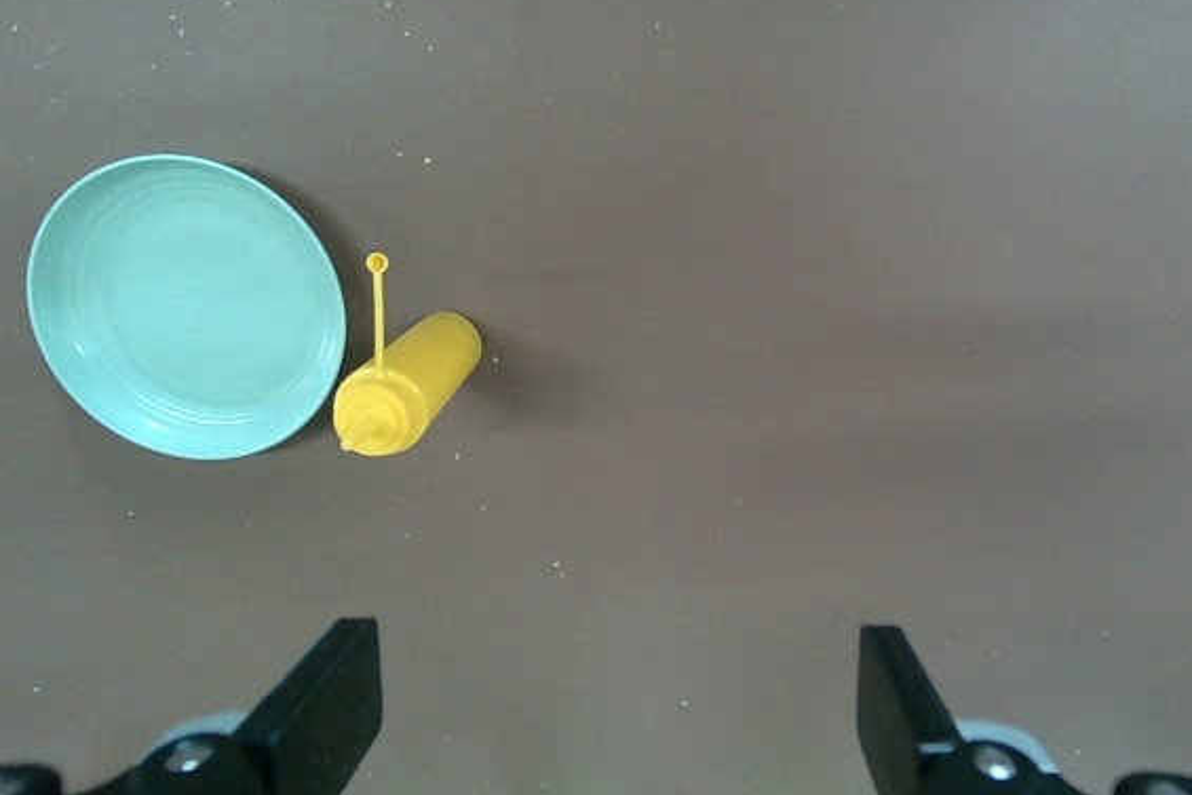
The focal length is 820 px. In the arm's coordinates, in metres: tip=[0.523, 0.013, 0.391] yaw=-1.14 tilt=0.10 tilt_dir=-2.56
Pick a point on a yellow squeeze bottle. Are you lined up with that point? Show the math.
Yellow squeeze bottle: at (391, 399)
Going straight down, the gripper lands at: (649, 309)
Gap right in the image ≈ -0.126 m
Gap up in the image ≈ -0.019 m
Image right, in the arm's axes = (cos(yaw), sin(yaw)) = (cos(-1.14), sin(-1.14)) = (0.418, -0.909)
Image up, in the arm's axes = (-sin(yaw), cos(yaw)) = (0.909, 0.418)
Move = gap right × image right + gap up × image up = -0.126 × (0.418, -0.909) + (-0.019) × (0.909, 0.418) = (-0.070, 0.107) m
New position = tip + move = (0.523, 0.013) + (-0.070, 0.107) = (0.453, 0.120) m
Length of the move = √((-0.070)² + 0.107²) = 0.128 m
Lined up (within 0.02 m)? 0.128 ≥ 0.02, so no
